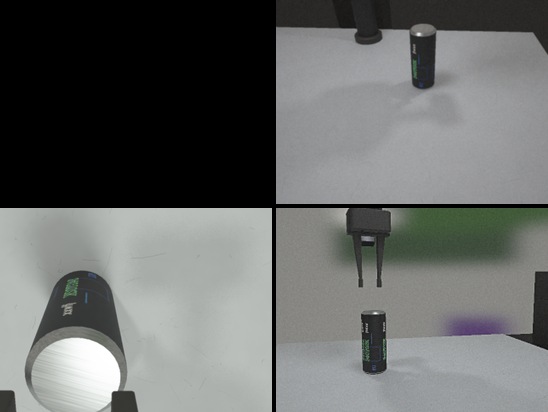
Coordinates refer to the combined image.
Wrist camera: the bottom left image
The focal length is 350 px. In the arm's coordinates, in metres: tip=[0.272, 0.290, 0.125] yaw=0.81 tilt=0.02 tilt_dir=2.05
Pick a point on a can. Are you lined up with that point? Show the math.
Can: at (77, 348)
Where the gripper would land: (71, 346)
Gap right in the image ≈ 0.003 m
Gap up in the image ≈ -0.001 m
Image right, in the arm's axes = (cos(yaw), sin(yaw)) = (cos(0.81), sin(0.81)) = (0.689, 0.724)
Image up, in the arm's axes = (-sin(yaw), cos(yaw)) = (-0.724, 0.689)
Move = gap right × image right + gap up × image up = 0.003 × (0.689, 0.724) + (-0.001) × (-0.724, 0.689) = (0.003, 0.001) m
Target = tip + move = (0.272, 0.290) + (0.003, 0.001) = (0.275, 0.291) m
Length of the move = √(0.003² + 0.001²) = 0.003 m
Lined up (within 0.02 m)? 0.003 < 0.02, so yes
